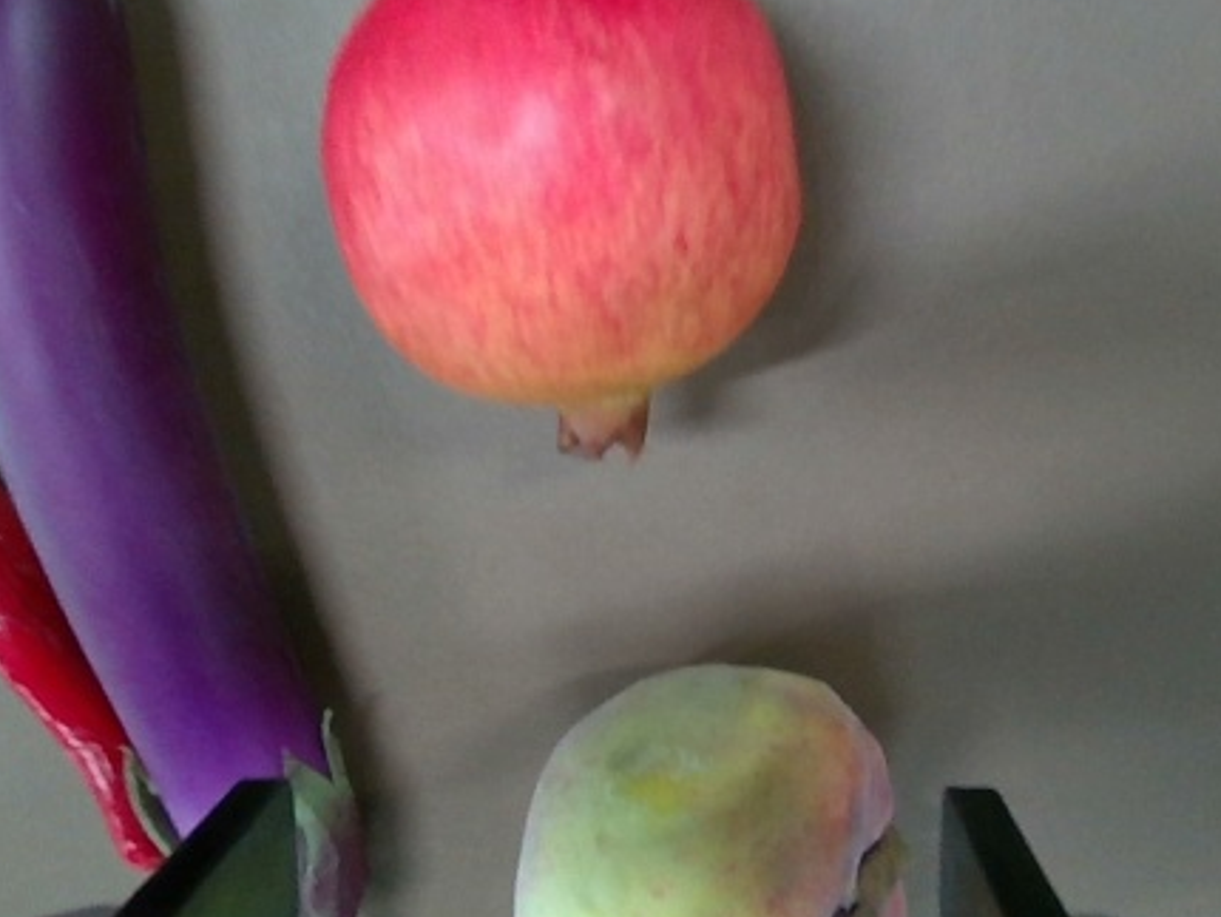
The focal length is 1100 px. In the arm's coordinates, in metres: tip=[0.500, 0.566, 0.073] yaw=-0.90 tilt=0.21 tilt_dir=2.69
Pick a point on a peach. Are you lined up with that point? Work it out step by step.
Peach: pixel (708, 878)
Where the gripper would land: (662, 733)
Error right in the picture: about 0.011 m
Error up in the picture: about -0.017 m
Picture right, in the arm's axes = (cos(yaw), sin(yaw)) = (cos(-0.90), sin(-0.90)) = (0.622, -0.783)
Picture up, in the arm's axes = (-sin(yaw), cos(yaw)) = (0.783, 0.622)
Move = error right * picture right + error up * picture up = 0.011 * (0.622, -0.783) + (-0.017) * (0.783, 0.622) = (-0.006, -0.019) m
Goal = tip + move = (0.500, 0.566) + (-0.006, -0.019) = (0.494, 0.547) m
Length of the move = sqrt((-0.006)^2 + (-0.019)^2) = 0.01992 m
Lined up (within 0.02 m)? 0.01992 < 0.02, so yes
